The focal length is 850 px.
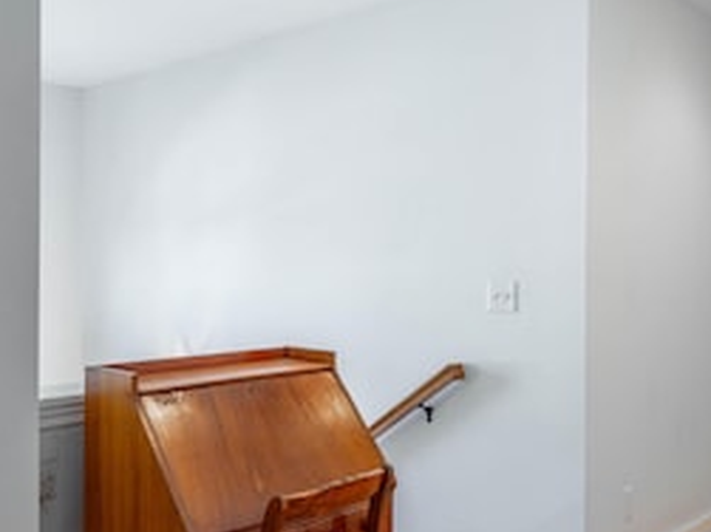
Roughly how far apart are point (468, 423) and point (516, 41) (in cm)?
151

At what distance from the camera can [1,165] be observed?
135cm

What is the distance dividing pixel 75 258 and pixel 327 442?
3803 millimetres

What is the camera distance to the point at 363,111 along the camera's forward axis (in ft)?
12.6

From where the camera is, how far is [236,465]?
1.91 metres

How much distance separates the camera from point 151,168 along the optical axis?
16.1 feet

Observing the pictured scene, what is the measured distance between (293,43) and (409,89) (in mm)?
770

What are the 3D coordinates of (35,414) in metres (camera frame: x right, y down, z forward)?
(-0.56, 0.26, 1.42)

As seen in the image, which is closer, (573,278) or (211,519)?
(211,519)

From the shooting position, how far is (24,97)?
1.38 metres

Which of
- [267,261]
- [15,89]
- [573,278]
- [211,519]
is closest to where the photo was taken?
[15,89]

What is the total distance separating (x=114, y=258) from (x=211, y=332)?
1.02 meters

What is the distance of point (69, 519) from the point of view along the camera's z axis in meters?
1.97

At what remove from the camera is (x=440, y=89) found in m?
3.58

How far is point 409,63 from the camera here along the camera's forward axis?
3.68 metres

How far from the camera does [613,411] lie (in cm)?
336

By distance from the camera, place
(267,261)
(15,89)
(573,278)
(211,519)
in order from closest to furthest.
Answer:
(15,89)
(211,519)
(573,278)
(267,261)

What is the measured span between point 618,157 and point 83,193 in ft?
11.2

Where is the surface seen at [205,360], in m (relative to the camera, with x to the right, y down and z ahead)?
(-0.41, 0.25, 2.25)

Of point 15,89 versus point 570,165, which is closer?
point 15,89

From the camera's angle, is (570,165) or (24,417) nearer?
(24,417)

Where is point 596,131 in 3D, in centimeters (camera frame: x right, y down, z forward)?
(85, -49, 323)

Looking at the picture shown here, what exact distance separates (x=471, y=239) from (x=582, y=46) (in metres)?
0.82
